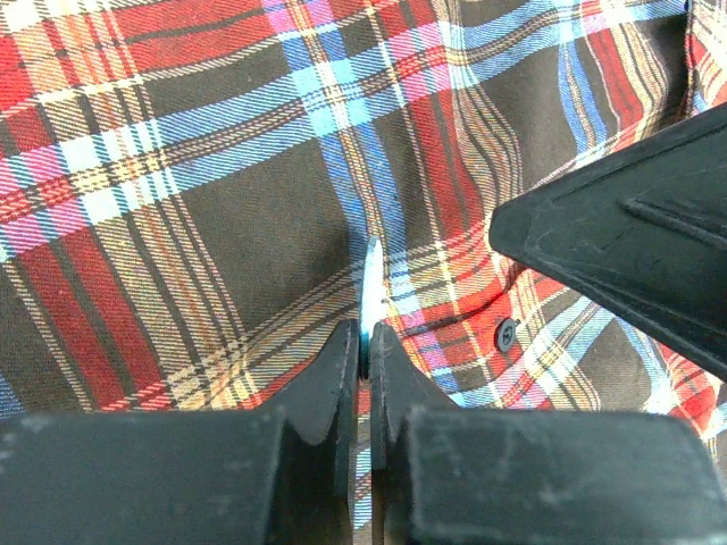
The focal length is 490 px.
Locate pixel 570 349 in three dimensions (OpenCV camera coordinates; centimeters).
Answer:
(8.8, 3.3, 20.7)

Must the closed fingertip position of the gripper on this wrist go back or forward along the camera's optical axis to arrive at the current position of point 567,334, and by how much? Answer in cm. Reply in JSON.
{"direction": "forward", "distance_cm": 5.8}

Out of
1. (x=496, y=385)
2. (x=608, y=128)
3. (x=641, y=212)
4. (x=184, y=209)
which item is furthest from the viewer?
(x=608, y=128)

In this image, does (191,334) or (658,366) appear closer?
(191,334)

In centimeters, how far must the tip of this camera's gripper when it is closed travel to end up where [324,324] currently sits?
1.4

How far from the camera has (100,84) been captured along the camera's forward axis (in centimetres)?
12.0

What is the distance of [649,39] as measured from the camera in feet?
0.714

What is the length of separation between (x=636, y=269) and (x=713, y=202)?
2.0 centimetres

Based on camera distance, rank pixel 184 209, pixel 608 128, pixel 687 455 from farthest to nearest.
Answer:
1. pixel 608 128
2. pixel 184 209
3. pixel 687 455

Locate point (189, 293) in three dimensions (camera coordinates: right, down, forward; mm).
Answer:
(-48, 6, 135)

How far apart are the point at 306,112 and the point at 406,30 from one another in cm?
4.5

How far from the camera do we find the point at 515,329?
18.9cm

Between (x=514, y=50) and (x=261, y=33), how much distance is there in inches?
4.00

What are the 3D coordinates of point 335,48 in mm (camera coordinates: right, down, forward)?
(-9, -69, 152)

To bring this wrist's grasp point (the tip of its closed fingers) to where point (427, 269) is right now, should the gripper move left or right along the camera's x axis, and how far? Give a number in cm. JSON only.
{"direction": "right", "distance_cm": 2.3}

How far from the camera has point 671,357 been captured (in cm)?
23.9

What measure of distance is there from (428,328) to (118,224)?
0.101 m

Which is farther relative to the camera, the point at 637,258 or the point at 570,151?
the point at 570,151

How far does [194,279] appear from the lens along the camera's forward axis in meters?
0.135

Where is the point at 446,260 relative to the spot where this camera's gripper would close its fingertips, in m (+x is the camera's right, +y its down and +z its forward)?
(0.030, -0.023, 0.021)

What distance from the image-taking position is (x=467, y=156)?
0.174 metres

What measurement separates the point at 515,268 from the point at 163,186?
4.91 inches

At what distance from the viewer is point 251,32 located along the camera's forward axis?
140 mm

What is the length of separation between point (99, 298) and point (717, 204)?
0.137 m

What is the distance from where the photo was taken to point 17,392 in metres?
0.116

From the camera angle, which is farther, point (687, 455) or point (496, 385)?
point (496, 385)

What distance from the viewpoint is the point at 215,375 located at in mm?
141
